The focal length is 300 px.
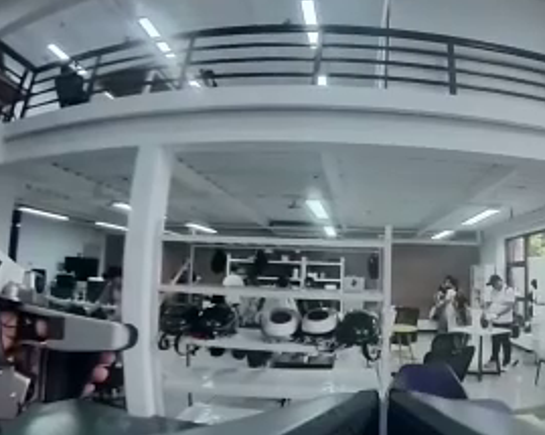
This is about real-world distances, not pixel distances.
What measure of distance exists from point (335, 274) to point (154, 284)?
4074 millimetres

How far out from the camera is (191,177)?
4.52 meters

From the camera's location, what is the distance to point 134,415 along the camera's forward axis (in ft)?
8.65

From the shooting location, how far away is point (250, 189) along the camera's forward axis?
5128 mm

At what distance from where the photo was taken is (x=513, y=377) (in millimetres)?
3411

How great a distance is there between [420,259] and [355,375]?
11.694 ft

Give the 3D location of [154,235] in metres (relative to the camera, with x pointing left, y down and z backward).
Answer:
(1.113, 0.162, -3.002)

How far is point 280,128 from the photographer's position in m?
2.68

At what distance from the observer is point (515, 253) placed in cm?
482.2

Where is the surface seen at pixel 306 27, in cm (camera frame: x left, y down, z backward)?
(-25.6, -207.4, -309.5)

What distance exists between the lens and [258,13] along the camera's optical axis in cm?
504.8

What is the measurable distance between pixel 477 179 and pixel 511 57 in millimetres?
1630

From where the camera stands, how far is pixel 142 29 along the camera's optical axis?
5730 mm

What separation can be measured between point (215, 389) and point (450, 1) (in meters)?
5.10

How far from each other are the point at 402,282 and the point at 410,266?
375mm

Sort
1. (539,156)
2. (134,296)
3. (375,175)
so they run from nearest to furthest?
(539,156) → (134,296) → (375,175)

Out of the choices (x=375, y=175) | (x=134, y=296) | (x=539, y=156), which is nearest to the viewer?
(x=539, y=156)

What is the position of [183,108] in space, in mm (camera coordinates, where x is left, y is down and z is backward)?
(849, -991, -2879)

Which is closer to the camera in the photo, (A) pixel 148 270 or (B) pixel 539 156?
(B) pixel 539 156

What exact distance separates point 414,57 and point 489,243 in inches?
171.36

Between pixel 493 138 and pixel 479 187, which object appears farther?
pixel 479 187

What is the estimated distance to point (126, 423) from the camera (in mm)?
2458

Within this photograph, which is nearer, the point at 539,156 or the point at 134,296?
the point at 539,156
